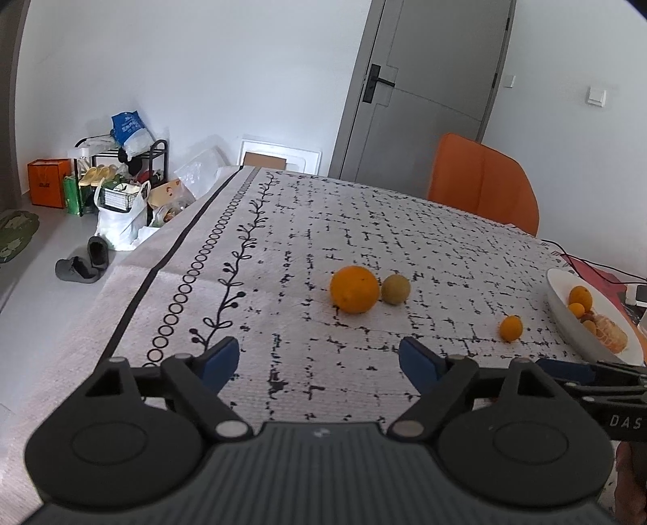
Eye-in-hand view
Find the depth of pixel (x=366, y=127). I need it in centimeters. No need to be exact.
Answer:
156 cm, roughly.
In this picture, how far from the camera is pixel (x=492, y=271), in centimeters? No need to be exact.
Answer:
Somewhere near 36 cm.
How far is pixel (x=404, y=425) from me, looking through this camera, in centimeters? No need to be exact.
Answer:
Roughly 6 cm from the viewpoint.
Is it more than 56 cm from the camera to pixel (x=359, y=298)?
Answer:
No.
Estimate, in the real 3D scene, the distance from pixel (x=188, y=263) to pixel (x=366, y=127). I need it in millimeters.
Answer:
1583 mm or so.
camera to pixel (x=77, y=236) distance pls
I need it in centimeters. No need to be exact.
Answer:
Roughly 134 cm.
